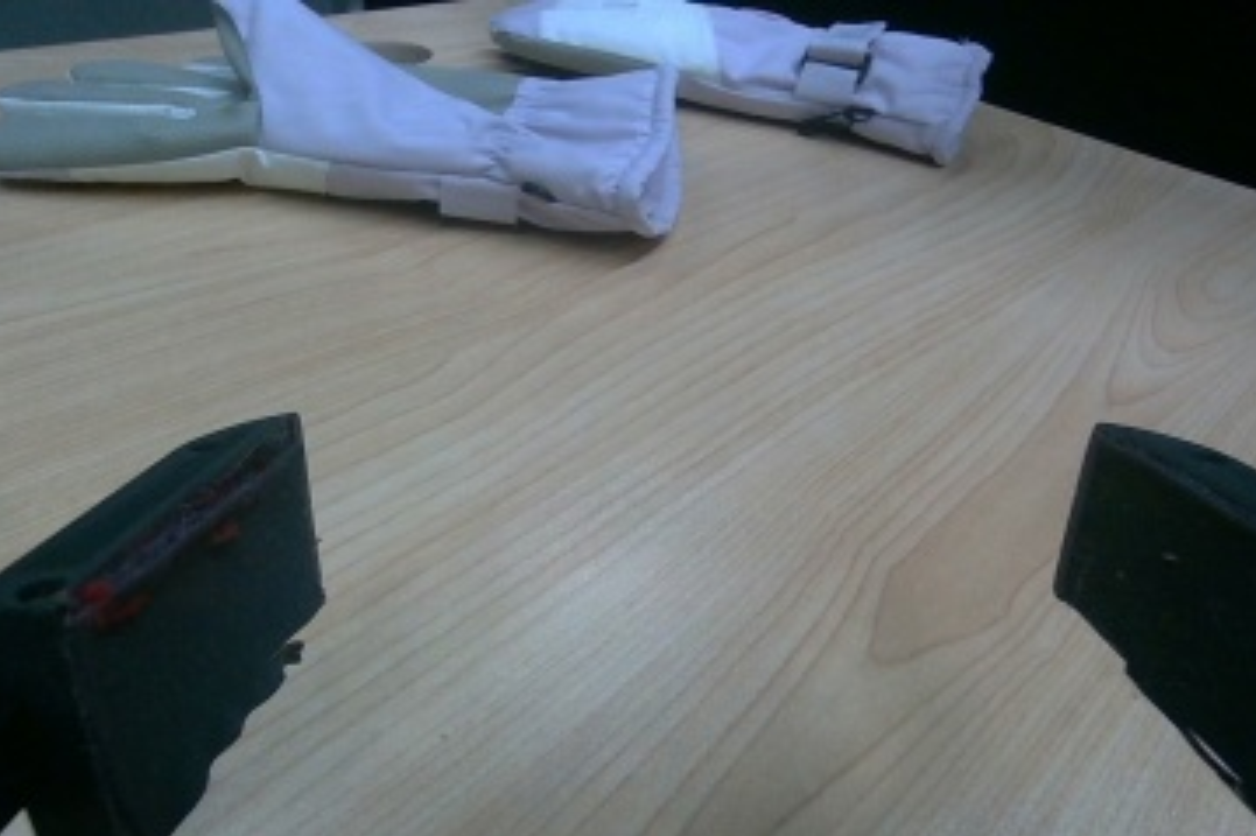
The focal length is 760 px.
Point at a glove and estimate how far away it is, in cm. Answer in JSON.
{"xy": [323, 120], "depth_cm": 25.7}
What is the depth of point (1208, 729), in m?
0.07
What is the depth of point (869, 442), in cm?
19.8
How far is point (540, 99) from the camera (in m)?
0.29
